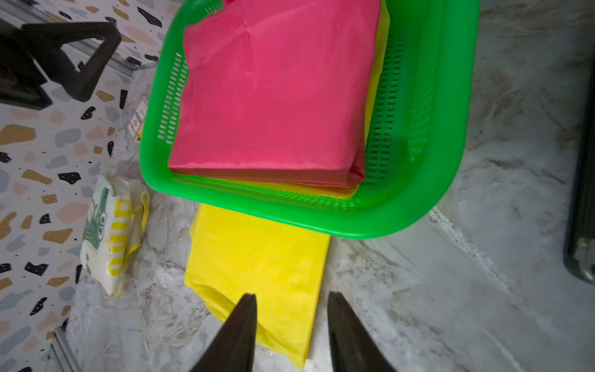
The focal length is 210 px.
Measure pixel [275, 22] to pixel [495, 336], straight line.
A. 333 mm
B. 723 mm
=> A
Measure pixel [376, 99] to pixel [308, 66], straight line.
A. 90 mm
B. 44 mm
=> A
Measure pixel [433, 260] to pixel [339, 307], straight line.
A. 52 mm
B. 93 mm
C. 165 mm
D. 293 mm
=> C
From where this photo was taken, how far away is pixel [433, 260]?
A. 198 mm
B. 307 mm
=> A
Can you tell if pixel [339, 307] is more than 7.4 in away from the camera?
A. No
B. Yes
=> A
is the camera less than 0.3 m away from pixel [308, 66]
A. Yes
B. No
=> A
